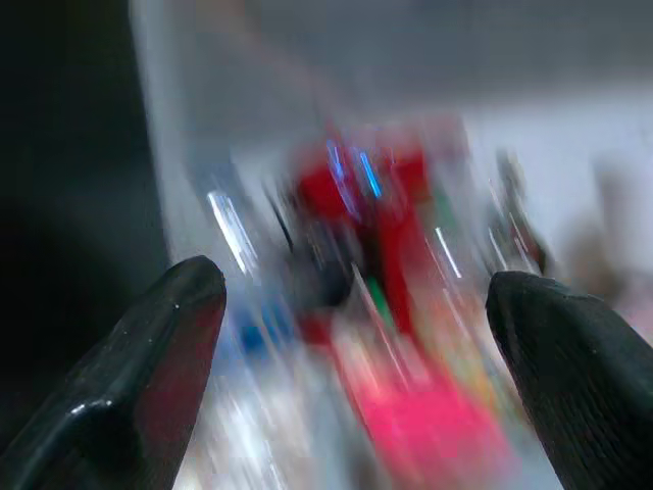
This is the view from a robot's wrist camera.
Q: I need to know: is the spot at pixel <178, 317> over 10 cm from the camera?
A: No
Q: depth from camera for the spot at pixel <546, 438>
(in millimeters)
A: 76
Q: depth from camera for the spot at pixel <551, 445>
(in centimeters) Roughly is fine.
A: 7
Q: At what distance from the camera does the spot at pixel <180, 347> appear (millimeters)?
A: 71
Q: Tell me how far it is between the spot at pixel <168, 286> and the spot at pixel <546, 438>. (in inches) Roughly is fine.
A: 3
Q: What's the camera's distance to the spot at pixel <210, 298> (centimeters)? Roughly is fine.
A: 9
